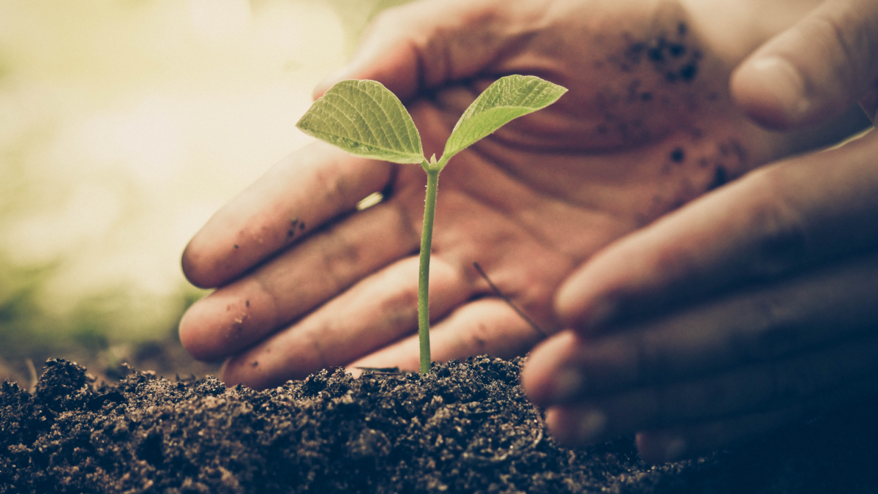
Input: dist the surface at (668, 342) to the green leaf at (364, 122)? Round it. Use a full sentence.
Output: Between the surface at (668, 342) and the green leaf at (364, 122), the distance is 8 centimeters.
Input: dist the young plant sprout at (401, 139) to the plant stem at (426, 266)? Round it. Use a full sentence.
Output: Between the young plant sprout at (401, 139) and the plant stem at (426, 266), the distance is 3 centimeters.
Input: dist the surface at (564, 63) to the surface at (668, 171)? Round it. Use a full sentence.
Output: Between the surface at (564, 63) and the surface at (668, 171), the distance is 5 centimeters.
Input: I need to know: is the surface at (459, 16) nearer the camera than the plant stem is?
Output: no
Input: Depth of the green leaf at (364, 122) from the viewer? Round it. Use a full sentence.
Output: The green leaf at (364, 122) sits 13 centimeters from the camera.
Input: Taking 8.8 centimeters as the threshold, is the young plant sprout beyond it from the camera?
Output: yes
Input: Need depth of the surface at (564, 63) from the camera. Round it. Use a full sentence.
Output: The range from the camera to the surface at (564, 63) is 18 centimeters.
